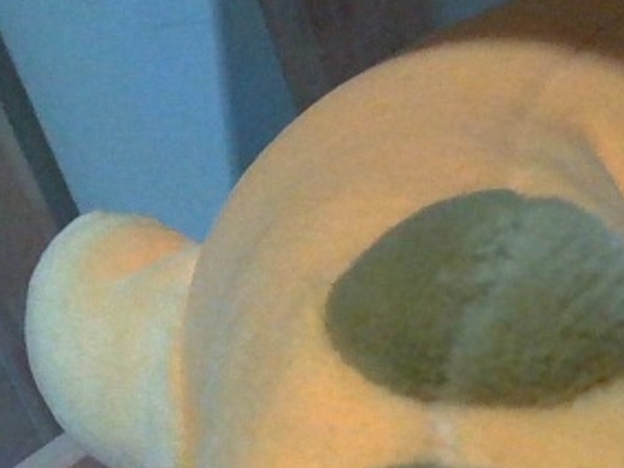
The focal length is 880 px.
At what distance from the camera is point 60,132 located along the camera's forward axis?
1.651 ft

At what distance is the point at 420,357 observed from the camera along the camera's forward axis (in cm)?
6.0

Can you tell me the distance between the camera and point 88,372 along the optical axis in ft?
0.441

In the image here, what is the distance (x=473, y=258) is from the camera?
2.41 inches

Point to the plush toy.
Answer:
[581,455]

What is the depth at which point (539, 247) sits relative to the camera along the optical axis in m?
0.062

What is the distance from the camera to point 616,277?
0.064 m

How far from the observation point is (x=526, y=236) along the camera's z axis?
0.062m

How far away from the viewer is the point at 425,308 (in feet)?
0.201
